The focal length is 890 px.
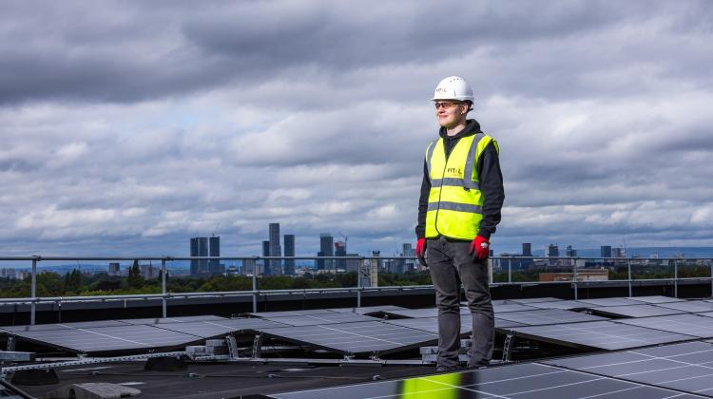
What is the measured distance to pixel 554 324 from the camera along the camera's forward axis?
7926 mm

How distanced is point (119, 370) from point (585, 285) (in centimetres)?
1429

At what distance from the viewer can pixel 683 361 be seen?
500 centimetres

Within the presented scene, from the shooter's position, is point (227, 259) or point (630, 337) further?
point (227, 259)

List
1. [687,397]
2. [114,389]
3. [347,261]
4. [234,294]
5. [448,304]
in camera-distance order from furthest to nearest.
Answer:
[347,261], [234,294], [448,304], [114,389], [687,397]

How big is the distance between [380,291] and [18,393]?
11.8 m

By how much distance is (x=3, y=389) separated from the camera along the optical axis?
360cm

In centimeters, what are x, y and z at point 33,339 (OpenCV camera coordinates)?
(-258, 112, 715)

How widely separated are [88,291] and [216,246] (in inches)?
751

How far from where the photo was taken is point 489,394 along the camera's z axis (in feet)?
12.3

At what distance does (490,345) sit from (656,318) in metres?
4.02

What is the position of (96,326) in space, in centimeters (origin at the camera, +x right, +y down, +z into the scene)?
(-248, 121, 851)

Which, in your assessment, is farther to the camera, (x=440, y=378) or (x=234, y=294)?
(x=234, y=294)

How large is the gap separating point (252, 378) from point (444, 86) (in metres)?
2.27

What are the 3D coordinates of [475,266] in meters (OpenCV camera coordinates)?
(0.74, 0.42, 5.54)

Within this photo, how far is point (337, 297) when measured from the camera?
1522 cm

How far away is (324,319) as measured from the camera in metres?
9.40

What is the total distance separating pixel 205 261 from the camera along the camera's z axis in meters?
12.2

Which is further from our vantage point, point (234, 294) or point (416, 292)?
point (416, 292)

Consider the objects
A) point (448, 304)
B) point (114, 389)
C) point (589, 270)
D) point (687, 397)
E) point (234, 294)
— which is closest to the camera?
point (687, 397)

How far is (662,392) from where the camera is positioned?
3.91 m

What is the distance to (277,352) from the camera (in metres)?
8.30

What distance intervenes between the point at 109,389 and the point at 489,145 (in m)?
2.67
